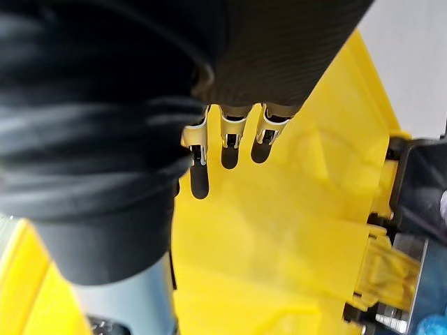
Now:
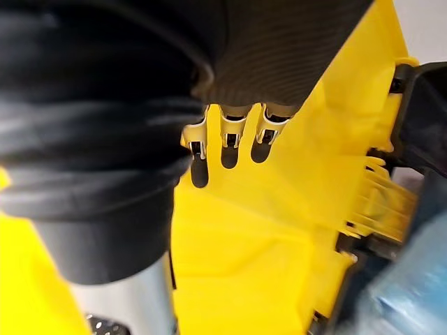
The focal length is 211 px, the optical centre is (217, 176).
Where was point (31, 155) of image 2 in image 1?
on the gripper
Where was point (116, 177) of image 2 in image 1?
on the gripper
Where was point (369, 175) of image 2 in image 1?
[372, 243]
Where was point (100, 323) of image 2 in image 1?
on the gripper
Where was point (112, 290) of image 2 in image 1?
on the gripper
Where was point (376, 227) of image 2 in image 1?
[381, 296]
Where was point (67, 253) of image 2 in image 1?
on the gripper
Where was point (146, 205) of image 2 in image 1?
on the gripper
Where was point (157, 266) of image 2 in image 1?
on the gripper
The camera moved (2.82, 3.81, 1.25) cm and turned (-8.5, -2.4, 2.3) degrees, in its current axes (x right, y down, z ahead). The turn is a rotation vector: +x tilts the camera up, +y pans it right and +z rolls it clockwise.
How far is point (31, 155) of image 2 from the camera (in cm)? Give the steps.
Same point in image 1: it moves with the camera, so can't triangulate
Estimated depth ~ 4.8 cm
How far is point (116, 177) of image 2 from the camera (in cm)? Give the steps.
Same point in image 1: it moves with the camera, so can't triangulate
Estimated depth ~ 5.4 cm
